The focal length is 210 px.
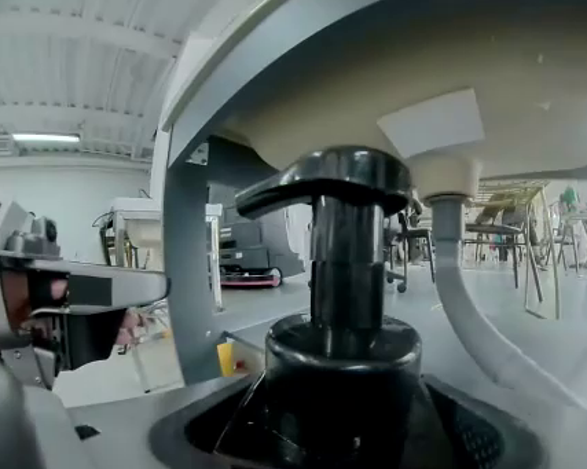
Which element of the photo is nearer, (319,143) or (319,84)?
(319,84)

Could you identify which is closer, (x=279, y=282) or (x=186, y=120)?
(x=186, y=120)

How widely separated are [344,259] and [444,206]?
0.179 metres

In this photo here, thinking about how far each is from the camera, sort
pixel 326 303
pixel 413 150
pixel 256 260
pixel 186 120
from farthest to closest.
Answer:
pixel 256 260 → pixel 186 120 → pixel 413 150 → pixel 326 303

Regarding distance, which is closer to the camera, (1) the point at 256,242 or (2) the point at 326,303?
(2) the point at 326,303

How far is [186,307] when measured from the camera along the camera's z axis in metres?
0.279

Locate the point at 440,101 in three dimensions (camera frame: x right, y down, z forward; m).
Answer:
(0.100, -0.105, 0.122)

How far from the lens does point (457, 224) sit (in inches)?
6.92

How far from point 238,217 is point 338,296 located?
1516 mm

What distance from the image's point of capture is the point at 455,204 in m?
0.177

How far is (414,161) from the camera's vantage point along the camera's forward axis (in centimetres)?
19.3

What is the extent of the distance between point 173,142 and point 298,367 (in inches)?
11.97

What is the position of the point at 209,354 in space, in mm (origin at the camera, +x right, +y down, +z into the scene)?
(-137, 176, 288)

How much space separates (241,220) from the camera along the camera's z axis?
1.516 metres

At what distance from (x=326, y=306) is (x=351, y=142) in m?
0.180

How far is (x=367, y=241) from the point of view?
0.075m

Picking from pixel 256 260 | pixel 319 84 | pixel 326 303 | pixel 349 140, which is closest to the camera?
pixel 326 303

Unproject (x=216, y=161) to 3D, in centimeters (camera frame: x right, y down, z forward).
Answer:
(-12.3, -11.6, 33.5)

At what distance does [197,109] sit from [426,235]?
154.4cm

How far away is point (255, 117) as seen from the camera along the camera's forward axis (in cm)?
20.7

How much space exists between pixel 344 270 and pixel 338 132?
0.167 m

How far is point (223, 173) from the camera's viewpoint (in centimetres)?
34.5

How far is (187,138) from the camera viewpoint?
0.223 metres
